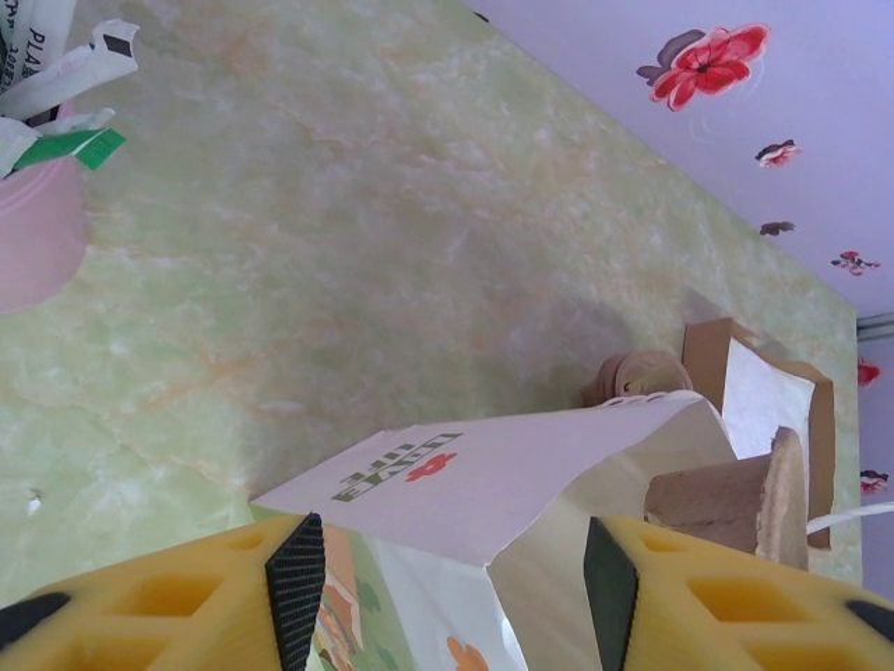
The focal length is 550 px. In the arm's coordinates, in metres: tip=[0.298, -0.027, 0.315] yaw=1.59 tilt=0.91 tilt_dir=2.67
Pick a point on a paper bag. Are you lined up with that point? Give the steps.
Paper bag: at (457, 523)
Going straight down, the gripper lands at: (203, 484)
Gap right in the picture ≈ 0.049 m
Gap up in the picture ≈ -0.009 m
Picture right, in the arm's axes = (cos(yaw), sin(yaw)) = (cos(1.59), sin(1.59)) = (-0.019, 1.000)
Picture up, in the arm's axes = (-sin(yaw), cos(yaw)) = (-1.000, -0.019)
Move = gap right · picture right + gap up · picture up = 0.049 · (-0.019, 1.000) + (-0.009) · (-1.000, -0.019) = (0.008, 0.049) m
Goal = tip + move = (0.298, -0.027) + (0.008, 0.049) = (0.306, 0.022) m
Length of the move = √(0.008² + 0.049²) = 0.050 m
Lined up (within 0.02 m)? 0.050 ≥ 0.02, so no
